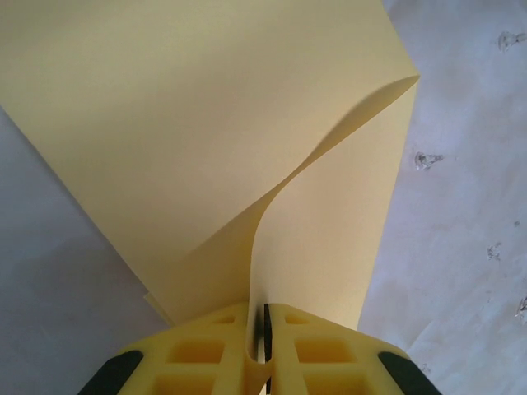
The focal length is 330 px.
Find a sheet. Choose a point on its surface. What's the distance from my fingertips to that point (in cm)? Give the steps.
Where the fingertips would meet: pixel (260, 318), depth ~ 9.4 cm
Sheet: pixel (206, 123), depth ~ 8.0 cm
Ahead = object depth - fingertip depth = 8.0 - 9.4 = -1.4 cm
Right of the fingertips ~ -1.4 cm
Down from the fingertips ~ -5.3 cm
Total distance = sqrt(ahead**2 + right**2 + down**2) = sqrt((-1.4)**2 + (-1.4)**2 + (-5.3)**2) = 5.7 cm
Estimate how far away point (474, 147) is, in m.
0.115
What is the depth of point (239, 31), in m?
0.080
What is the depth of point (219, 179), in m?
0.083
